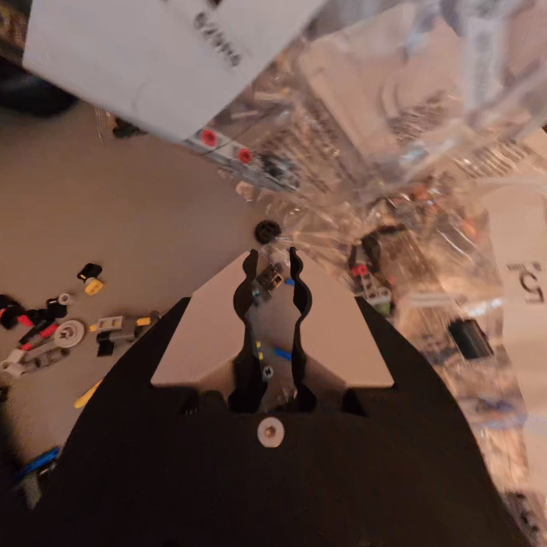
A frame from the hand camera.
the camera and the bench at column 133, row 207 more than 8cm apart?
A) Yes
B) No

A)

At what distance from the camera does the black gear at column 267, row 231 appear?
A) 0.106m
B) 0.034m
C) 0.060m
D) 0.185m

D)

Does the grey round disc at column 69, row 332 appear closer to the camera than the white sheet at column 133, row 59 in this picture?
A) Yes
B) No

B)

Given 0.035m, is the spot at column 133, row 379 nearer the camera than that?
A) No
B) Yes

A)

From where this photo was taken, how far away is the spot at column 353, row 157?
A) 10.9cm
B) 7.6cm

A)

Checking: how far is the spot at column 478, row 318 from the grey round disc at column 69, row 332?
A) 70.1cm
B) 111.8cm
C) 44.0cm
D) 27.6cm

D)

